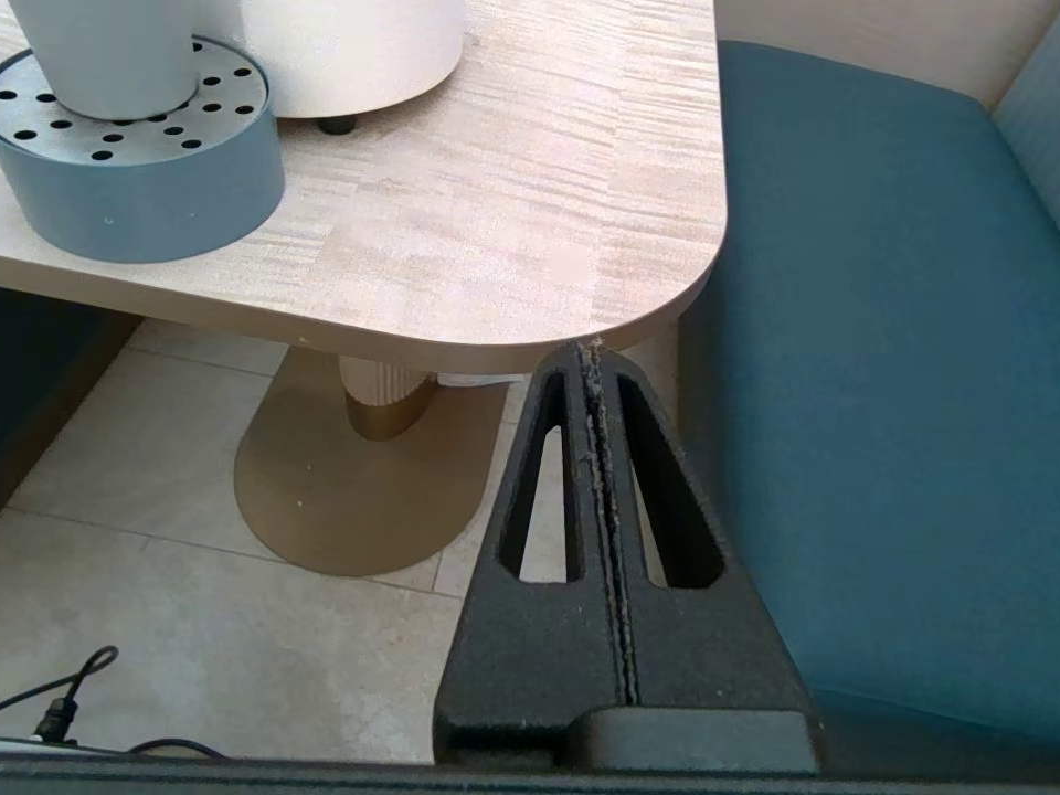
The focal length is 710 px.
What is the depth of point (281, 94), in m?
0.374
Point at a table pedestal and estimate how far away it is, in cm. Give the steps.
Position in the image: (367, 445)
Edge pixels: (239, 447), (483, 490)
Span in pixels = √((483 − 239)² + (490 − 447)²) = 248 px
Physical span ≈ 39.9 cm
Depth = focal length × physical span / span in pixels = 710 × 39.9 / 248 = 114.2 cm
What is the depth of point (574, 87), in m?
0.475
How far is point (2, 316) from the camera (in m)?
0.899
